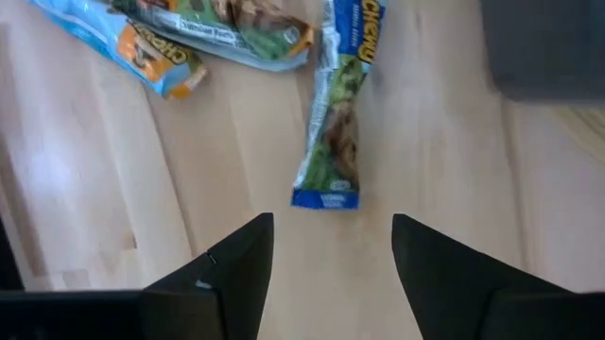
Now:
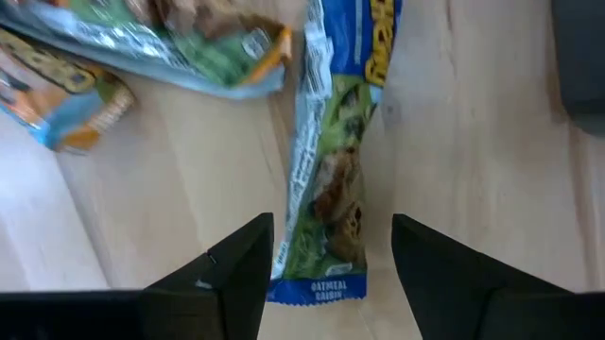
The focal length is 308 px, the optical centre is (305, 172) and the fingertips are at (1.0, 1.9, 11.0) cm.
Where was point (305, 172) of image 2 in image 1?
[319, 117]
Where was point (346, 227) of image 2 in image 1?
[345, 153]
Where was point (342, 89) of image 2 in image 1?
[344, 63]
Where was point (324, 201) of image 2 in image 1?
[331, 133]
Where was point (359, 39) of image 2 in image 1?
[355, 32]
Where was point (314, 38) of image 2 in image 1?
[327, 31]
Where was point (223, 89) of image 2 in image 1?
[269, 61]
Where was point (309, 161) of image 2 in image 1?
[322, 110]
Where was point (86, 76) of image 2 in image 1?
[182, 55]
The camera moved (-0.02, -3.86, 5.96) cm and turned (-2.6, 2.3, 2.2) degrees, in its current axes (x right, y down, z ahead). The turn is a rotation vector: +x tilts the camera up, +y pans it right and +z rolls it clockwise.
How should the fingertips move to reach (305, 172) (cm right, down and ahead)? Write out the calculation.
Same point in image 1: (319, 117)
Lens distortion: small
Without the rotation = (319, 117) rotated by (2.6, -2.3, -2.2) degrees = (304, 102)
Shift in y = 102 - 172 = -70 px
Pixels from centre = 102 - 172 = -70 px
Depth = (focal length * move down - pixels from centre * move ahead) / shift = (308 * (-3.86) - (-70) * 5.96) / (-70) = (-1188.88 - (-417.2)) / (-70) = -771.68 / (-70) = 11.0 cm
Right of the camera = (x - centre x) * depth / focal length = (305 - 305) * 11.0 / 308 = 0.0 cm
Down from the camera = (y - centre y) * depth / focal length = (172 - 172) * 11.0 / 308 = 0.0 cm
Offset = (right, down, depth) - fingertips = (0.0, 0.0, 11.0) - (1.0, 1.9, 11.0) = (-1.0, -1.9, 0.0) cm
Would the fingertips close on that exact spot? no
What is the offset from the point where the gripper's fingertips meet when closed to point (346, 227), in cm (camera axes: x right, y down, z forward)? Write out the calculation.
Same point in image 1: (345, 153)
Lens distortion: small
Without the rotation = (345, 153) rotated by (2.6, -2.3, -2.2) degrees = (332, 138)
Shift in y = 138 - 227 = -89 px
Pixels from centre = 138 - 172 = -34 px
Depth = (focal length * move down - pixels from centre * move ahead) / shift = (308 * (-3.86) - (-34) * 5.96) / (-89) = (-1188.88 - (-202.64)) / (-89) = -986.24 / (-89) = 11.1 cm
Right of the camera = (x - centre x) * depth / focal length = (346 - 305) * 11.1 / 308 = 1.5 cm
Down from the camera = (y - centre y) * depth / focal length = (227 - 172) * 11.1 / 308 = 2.0 cm
Offset = (right, down, depth) - fingertips = (1.5, 2.0, 11.1) - (1.0, 1.9, 11.0) = (0.5, 0.1, 0.1) cm
Would the fingertips close on that exact spot? yes
